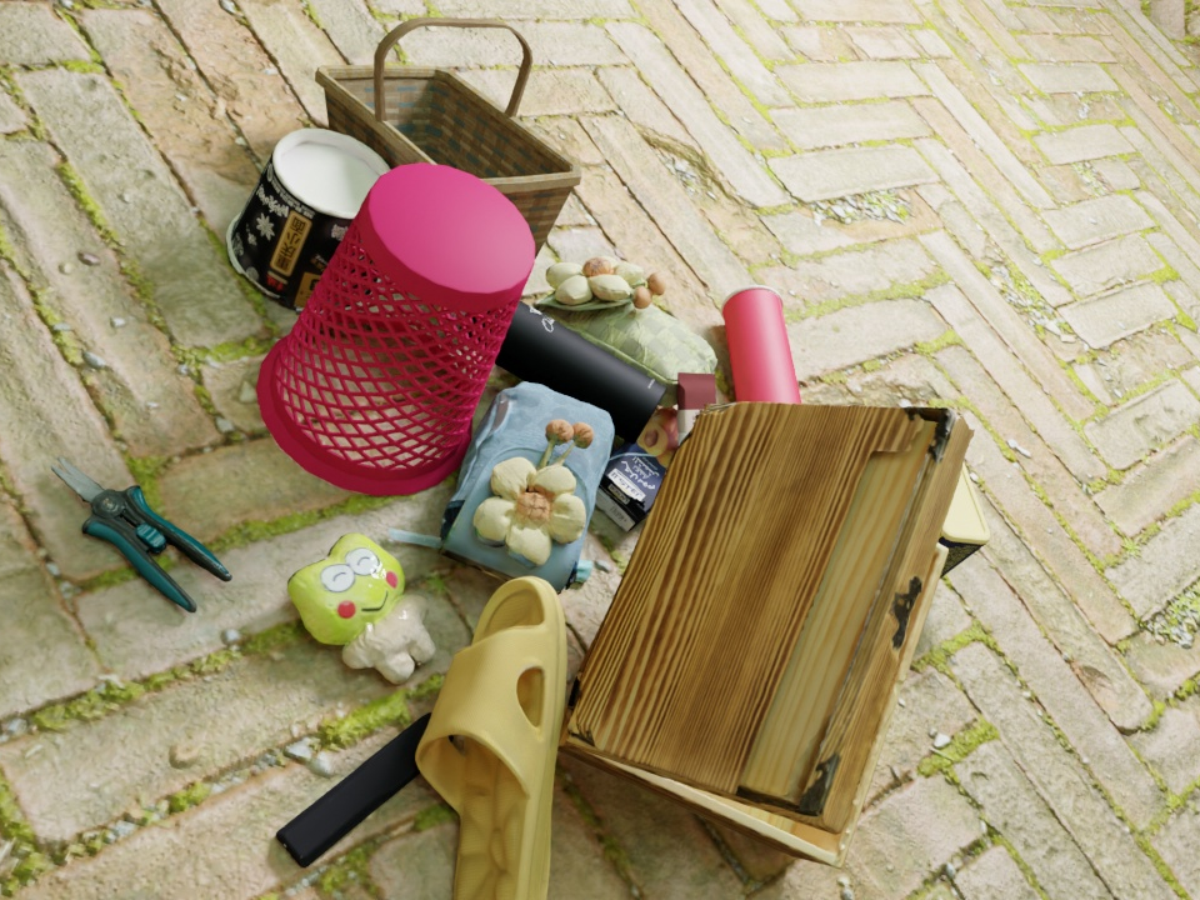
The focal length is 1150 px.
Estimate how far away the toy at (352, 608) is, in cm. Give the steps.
Opposite edges: (315, 561), (407, 680)
Actual size across the view: about 11.2 cm
Size in pixels = sqrt((407 - 315)^2 + (680 - 561)^2) = 150 px
Distance = focal length * actual size / size in pixels = 1150 * 11.2 / 150 = 85.9 cm
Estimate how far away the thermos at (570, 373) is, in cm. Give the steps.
Opposite edges: (507, 331), (651, 415)
Actual size across the view: about 15.0 cm
Size in pixels = sqrt((651 - 507)^2 + (415 - 331)^2) = 167 px
Distance = focal length * actual size / size in pixels = 1150 * 15.0 / 167 = 103.3 cm
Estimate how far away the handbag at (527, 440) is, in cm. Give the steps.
Opposite edges: (560, 394), (507, 576)
Actual size across the view: about 15.6 cm
Size in pixels = sqrt((560 - 507)^2 + (576 - 394)^2) = 190 px
Distance = focal length * actual size / size in pixels = 1150 * 15.6 / 190 = 94.4 cm
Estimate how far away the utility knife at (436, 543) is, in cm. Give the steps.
Opposite edges: (388, 539), (592, 572)
Actual size across the view: about 17.2 cm
Size in pixels = sqrt((592 - 388)^2 + (572 - 539)^2) = 207 px
Distance = focal length * actual size / size in pixels = 1150 * 17.2 / 207 = 95.6 cm
